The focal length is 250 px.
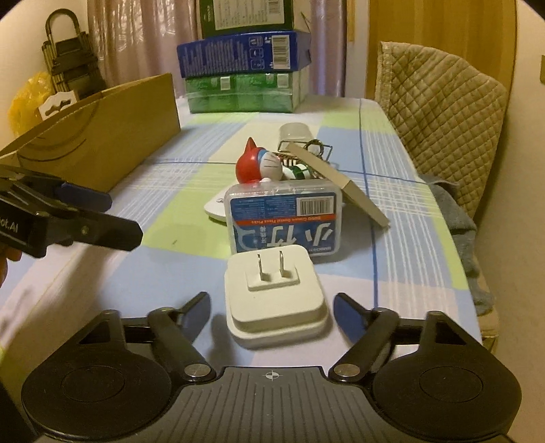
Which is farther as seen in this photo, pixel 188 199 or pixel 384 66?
pixel 384 66

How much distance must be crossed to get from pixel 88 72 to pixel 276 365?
91.87 inches

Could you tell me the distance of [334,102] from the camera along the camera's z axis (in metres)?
0.586

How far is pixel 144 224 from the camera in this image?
10.08 inches

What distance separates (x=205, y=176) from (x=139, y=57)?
1769 millimetres

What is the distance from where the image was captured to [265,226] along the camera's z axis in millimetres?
184

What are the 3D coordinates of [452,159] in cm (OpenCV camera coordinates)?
(53.1, -22.2, 58.5)

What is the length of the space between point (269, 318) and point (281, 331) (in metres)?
0.014

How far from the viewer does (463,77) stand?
0.443 meters

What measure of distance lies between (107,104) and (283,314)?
35.5 cm

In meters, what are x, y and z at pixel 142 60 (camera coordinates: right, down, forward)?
(-0.914, -1.243, 1.326)

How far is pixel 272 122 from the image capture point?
0.470 metres

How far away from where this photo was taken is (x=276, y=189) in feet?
0.586

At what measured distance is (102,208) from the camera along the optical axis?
18.0cm

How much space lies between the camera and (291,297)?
0.145 meters

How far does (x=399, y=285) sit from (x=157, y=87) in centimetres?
46.7

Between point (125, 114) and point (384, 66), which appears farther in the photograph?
point (384, 66)

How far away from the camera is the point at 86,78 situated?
1315 mm

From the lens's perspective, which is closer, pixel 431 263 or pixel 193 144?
pixel 431 263

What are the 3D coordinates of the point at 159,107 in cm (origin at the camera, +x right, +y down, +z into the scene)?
(-20.2, -23.2, 38.9)

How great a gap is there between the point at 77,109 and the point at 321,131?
0.514 meters

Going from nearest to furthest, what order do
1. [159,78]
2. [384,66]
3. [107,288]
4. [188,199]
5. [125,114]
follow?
1. [107,288]
2. [188,199]
3. [125,114]
4. [159,78]
5. [384,66]

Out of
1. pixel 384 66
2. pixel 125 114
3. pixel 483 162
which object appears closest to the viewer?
pixel 125 114
